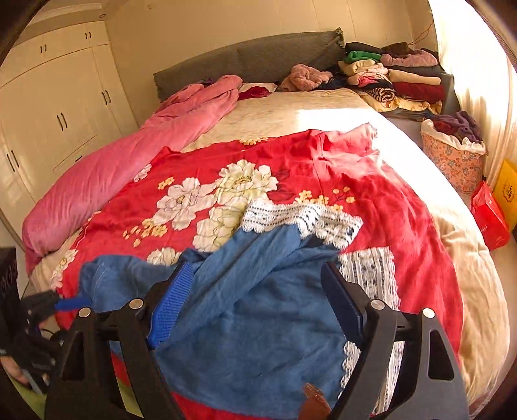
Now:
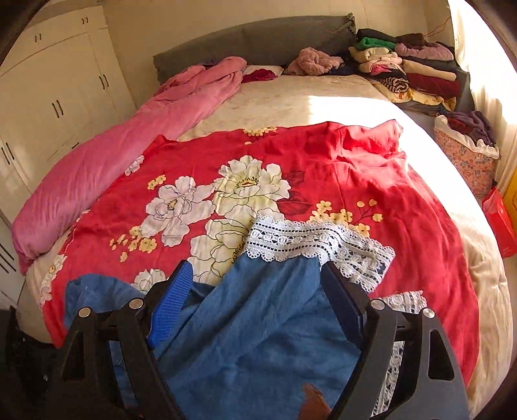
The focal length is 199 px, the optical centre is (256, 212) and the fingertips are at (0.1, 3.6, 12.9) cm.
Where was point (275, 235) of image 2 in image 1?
[264, 214]
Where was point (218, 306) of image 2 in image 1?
[219, 261]
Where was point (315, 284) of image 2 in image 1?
[295, 244]
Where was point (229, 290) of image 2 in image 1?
[228, 251]
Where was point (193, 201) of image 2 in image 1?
[198, 195]
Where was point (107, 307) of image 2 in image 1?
[121, 281]
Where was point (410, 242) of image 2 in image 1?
[378, 214]
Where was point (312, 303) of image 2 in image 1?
[293, 255]
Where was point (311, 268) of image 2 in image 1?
[292, 232]
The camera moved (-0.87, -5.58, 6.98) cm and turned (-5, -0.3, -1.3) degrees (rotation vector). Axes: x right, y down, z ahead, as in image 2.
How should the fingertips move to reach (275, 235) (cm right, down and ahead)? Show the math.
Same point in image 1: (264, 214)
Lens distortion: small
With the camera's turn undone = (264, 214) rotated by (5, 0.3, 1.3) degrees = (265, 197)
Shift in y = 197 − 235 = -38 px
Pixels from centre = 197 − 212 = -15 px
Depth = (focal length × move down − pixels from centre × move ahead) ÷ shift = (199 × (-5.58) − (-15) × 6.98) ÷ (-38) = (-1110.42 − (-104.7)) ÷ (-38) = -1005.72 ÷ (-38) = 26.5 cm
Right of the camera = (x − centre x) × depth ÷ focal length = (275 − 256) × 26.5 ÷ 199 = 2.5 cm
Down from the camera = (y − centre y) × depth ÷ focal length = (235 − 212) × 26.5 ÷ 199 = 3.1 cm
From the fingertips = (right, down, depth) − fingertips = (2.5, 3.1, 26.5) − (0.1, 3.6, 12.9) = (2.4, -0.5, 13.6) cm
If I closed now, would that point be between the fingertips? no
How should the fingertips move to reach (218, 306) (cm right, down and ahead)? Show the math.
Same point in image 1: (219, 261)
Lens distortion: too large to triangulate
Estimated depth ≈ 19.4 cm
Right of the camera ≈ -4.1 cm
Down from the camera ≈ 10.1 cm
From the fingertips = (right, down, depth) − fingertips = (-4.1, 10.1, 19.4) − (0.1, 3.6, 12.9) = (-4.2, 6.5, 6.5) cm
If I closed now, would that point be between the fingertips? no
